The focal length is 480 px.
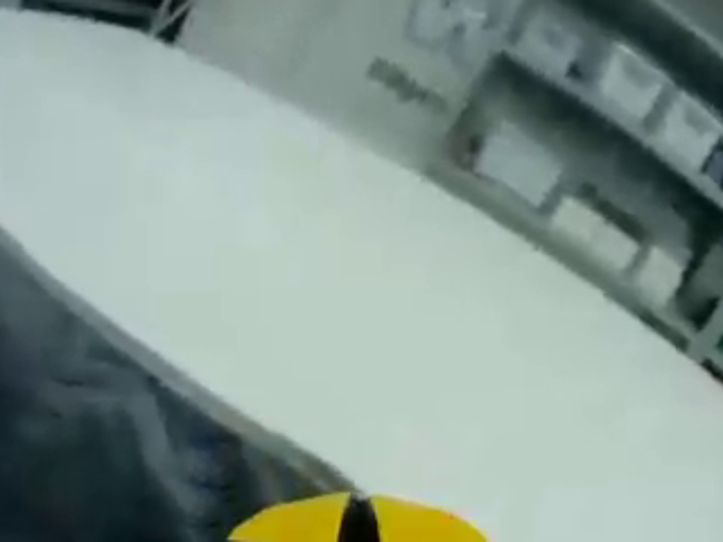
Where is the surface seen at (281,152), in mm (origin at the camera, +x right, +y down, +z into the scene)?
(-85, -127, 496)

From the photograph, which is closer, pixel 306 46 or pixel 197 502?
pixel 197 502

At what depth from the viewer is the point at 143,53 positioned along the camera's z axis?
0.691 metres

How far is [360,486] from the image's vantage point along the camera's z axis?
151mm

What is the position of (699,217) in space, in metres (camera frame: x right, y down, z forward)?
(1.860, -0.298, 2.149)

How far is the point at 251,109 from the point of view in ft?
2.082

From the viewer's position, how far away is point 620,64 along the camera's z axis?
5.027 feet

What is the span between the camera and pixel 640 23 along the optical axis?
1.739 m

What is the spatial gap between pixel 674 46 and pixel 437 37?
1231 millimetres

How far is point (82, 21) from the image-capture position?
74.9 centimetres

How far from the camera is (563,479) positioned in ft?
0.700

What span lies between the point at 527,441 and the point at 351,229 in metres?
0.223

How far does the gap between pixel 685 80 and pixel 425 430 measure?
2670 millimetres

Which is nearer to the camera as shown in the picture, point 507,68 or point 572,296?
point 572,296

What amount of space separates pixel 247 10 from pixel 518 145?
1.623 meters

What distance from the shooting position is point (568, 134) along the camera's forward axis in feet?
7.420

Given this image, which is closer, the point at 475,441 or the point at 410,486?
the point at 410,486
